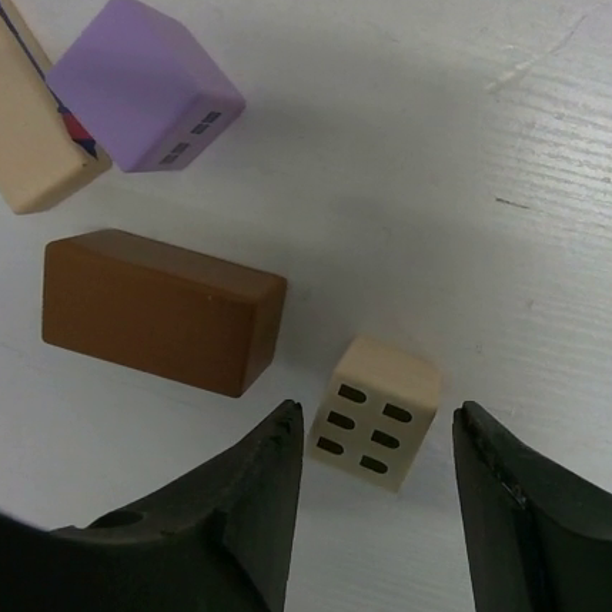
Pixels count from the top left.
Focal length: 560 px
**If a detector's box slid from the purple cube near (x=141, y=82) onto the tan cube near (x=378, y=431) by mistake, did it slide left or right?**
right

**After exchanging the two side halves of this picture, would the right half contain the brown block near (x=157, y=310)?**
yes

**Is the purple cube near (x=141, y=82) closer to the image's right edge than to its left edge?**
no

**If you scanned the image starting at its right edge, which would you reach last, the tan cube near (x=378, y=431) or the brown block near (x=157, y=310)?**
the brown block

